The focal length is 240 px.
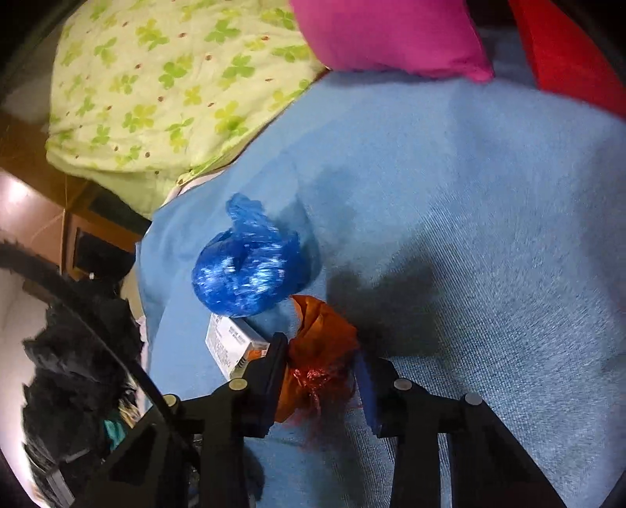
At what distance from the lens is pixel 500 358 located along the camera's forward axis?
79 millimetres

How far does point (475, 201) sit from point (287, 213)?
0.163 meters

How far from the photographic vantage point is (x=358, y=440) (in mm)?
106

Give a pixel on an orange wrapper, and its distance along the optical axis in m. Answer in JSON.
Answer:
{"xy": [317, 344], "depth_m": 0.118}

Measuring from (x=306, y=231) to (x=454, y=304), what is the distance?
0.417 feet

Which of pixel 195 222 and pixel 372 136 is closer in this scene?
pixel 372 136

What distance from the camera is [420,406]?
65 mm

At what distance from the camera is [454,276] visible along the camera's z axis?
0.351 feet

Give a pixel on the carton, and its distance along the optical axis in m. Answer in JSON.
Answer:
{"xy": [231, 344], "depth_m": 0.169}

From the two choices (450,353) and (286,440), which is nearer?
(450,353)

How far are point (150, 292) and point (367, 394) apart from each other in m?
0.583

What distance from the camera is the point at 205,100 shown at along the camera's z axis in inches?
20.24

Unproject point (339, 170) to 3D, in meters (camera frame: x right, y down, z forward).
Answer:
(0.020, -0.093, 0.197)

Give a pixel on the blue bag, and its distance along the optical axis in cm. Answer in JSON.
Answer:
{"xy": [246, 273], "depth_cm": 15.2}

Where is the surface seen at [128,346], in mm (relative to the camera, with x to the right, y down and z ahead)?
(-540, 202, 511)

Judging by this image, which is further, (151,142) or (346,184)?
(151,142)

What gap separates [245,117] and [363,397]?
2.149 ft

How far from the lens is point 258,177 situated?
12.41 inches

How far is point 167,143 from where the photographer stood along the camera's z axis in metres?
0.529

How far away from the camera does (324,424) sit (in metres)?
0.122
